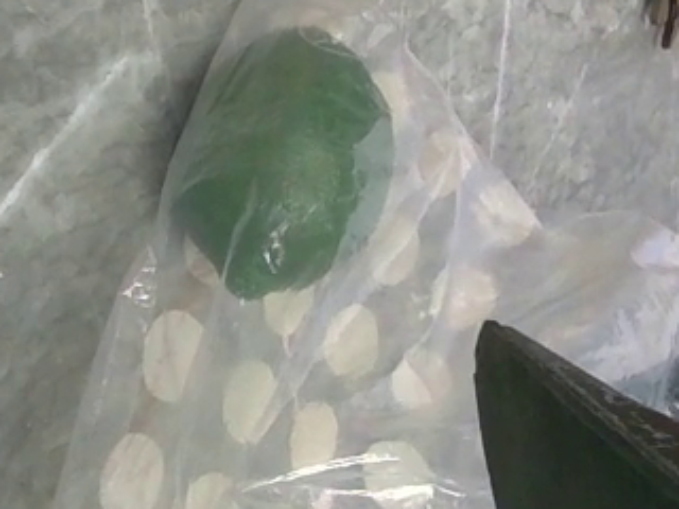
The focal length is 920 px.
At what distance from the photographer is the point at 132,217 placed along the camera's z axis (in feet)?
0.936

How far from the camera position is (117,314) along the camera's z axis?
28.2 cm

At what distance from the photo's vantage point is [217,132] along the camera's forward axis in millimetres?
265

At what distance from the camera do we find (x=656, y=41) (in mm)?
575

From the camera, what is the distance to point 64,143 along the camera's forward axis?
265mm

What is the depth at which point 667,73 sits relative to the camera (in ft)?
1.931

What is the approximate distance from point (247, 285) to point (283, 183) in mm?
34

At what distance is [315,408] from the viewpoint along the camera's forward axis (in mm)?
336

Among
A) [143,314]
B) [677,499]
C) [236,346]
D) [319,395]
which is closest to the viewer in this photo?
[677,499]

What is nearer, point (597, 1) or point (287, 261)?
point (287, 261)

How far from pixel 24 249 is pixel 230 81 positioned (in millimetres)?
78

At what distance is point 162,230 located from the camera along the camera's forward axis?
288 millimetres

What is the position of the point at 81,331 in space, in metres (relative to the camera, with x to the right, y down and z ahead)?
(-0.079, 0.023, 0.273)

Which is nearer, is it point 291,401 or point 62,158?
point 62,158

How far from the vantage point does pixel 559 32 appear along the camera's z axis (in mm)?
484

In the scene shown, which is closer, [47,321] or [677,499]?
[677,499]

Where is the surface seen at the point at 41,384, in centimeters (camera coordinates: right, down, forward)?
(-8.8, 3.8, 26.3)

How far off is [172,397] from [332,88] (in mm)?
113

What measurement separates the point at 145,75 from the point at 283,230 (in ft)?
0.225

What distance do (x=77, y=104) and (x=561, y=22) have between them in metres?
0.299

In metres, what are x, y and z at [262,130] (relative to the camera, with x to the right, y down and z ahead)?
(-0.023, -0.036, 0.264)

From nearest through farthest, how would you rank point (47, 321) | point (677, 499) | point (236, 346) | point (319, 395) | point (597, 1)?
point (677, 499) < point (47, 321) < point (236, 346) < point (319, 395) < point (597, 1)
